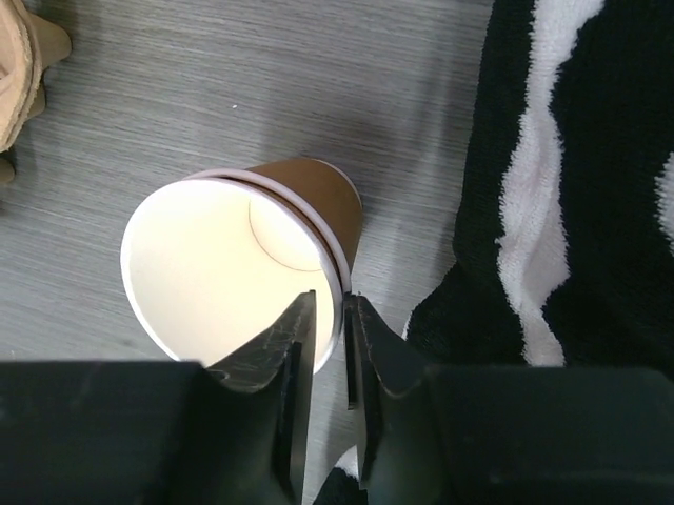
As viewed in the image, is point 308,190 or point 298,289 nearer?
point 308,190

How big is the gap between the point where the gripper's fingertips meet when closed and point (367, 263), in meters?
0.102

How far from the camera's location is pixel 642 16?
0.317 ft

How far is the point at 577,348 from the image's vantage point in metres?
0.117

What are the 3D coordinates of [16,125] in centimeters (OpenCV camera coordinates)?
(-17.3, -6.8, 21.9)

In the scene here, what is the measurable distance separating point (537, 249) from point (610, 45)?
2.38 inches

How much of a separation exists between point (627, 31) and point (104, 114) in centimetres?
26.6

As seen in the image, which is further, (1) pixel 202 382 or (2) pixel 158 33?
(2) pixel 158 33

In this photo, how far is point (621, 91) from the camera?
0.100 metres

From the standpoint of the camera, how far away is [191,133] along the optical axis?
244 millimetres

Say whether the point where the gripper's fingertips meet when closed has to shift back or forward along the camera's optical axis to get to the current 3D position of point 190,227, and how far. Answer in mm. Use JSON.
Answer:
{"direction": "forward", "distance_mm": 20}

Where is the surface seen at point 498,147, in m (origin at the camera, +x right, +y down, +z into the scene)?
(0.056, -0.036, 0.143)

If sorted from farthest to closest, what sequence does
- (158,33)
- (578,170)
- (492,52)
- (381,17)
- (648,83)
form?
(158,33) → (381,17) → (492,52) → (578,170) → (648,83)

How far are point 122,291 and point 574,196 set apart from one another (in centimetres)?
30.4

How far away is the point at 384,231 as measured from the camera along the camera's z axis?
0.780ft

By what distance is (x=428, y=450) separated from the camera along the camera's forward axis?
0.037m

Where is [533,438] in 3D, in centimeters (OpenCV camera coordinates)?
(1.5, 1.4, 3.1)

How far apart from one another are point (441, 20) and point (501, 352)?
150 mm

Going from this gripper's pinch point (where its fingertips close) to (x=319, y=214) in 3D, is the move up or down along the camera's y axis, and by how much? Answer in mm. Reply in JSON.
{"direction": "up", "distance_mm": 31}

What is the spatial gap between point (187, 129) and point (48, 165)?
116mm

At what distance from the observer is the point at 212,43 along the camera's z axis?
220mm

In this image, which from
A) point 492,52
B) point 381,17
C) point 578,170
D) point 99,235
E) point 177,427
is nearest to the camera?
point 177,427

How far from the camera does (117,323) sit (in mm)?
325

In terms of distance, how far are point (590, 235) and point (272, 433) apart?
100mm

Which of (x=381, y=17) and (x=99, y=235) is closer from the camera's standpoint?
(x=381, y=17)

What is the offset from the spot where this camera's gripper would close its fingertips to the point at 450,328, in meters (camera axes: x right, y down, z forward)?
(0.047, 0.013, 0.015)

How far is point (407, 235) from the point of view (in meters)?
0.235
